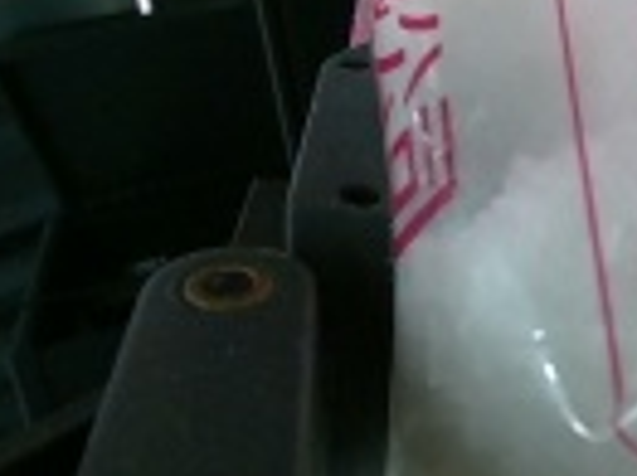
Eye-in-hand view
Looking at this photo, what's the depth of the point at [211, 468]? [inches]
Close to 2.4 inches.
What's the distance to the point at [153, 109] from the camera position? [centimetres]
Roughly 179.5 centimetres.
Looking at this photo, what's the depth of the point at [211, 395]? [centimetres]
The camera is 6.8 centimetres from the point at [211, 395].
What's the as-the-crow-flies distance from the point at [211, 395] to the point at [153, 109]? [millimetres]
Estimated: 1762 millimetres.
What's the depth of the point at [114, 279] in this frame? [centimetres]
That's 181.6 centimetres.
